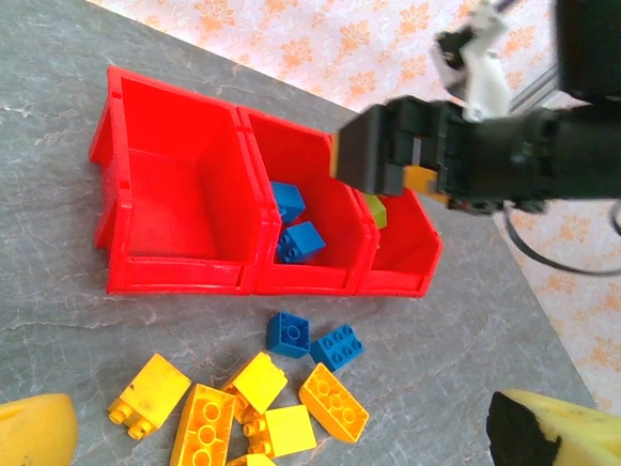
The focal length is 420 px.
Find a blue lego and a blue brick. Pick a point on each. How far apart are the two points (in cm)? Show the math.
Blue lego: at (337, 347), depth ~ 39.4 cm
Blue brick: at (286, 330), depth ~ 36.8 cm
Difference across the image ~ 5.2 cm
Depth difference = 39.4 - 36.8 = 2.6 cm
Distance = sqrt(difference across the image**2 + depth difference**2) = sqrt(5.2**2 + 2.6**2) = 5.8 cm
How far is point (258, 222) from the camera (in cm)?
34.3
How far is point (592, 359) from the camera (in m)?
0.691
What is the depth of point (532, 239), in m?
0.811
